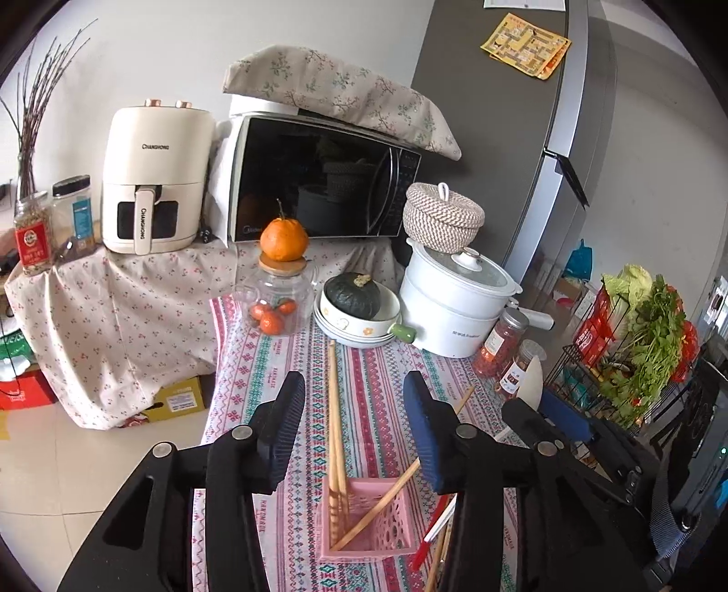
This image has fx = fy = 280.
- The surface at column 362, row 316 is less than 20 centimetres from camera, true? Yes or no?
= No
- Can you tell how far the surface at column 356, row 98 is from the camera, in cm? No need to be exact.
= 44
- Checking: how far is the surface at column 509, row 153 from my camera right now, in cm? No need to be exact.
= 62
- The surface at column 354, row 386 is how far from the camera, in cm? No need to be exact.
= 45
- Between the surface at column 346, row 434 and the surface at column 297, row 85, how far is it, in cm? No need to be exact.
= 56
